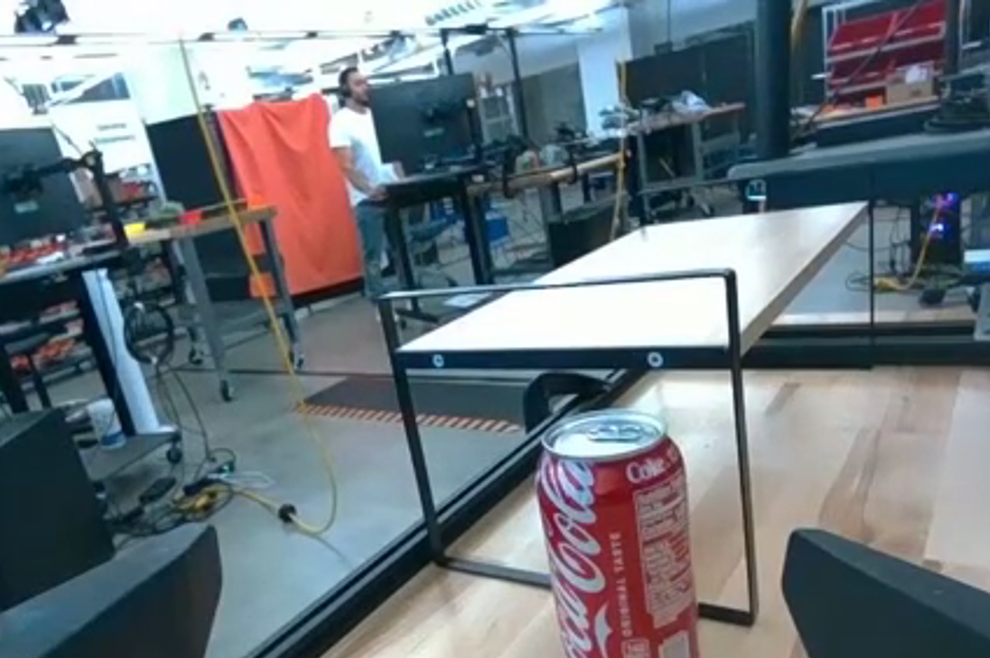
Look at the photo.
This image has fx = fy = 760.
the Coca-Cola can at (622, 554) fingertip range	22.0 cm
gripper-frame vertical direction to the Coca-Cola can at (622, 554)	down
